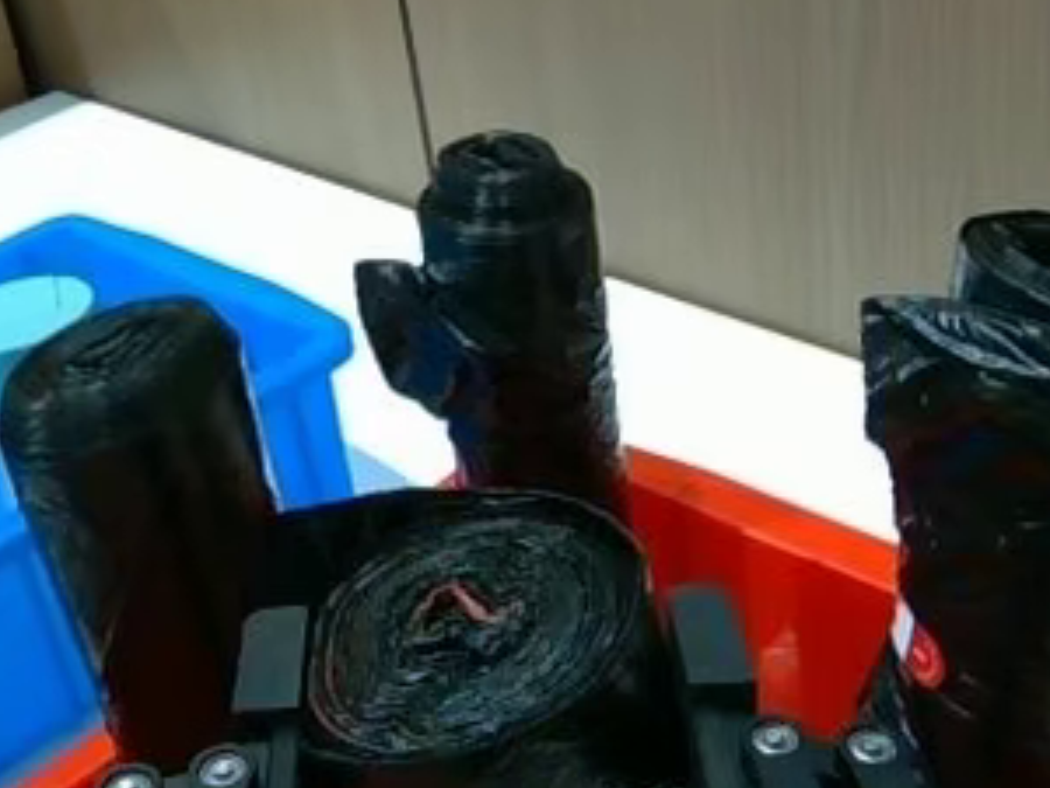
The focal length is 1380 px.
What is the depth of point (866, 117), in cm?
46.0
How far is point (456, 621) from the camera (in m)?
0.15
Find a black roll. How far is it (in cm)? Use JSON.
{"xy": [127, 418], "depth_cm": 22.4}
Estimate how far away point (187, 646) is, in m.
0.24
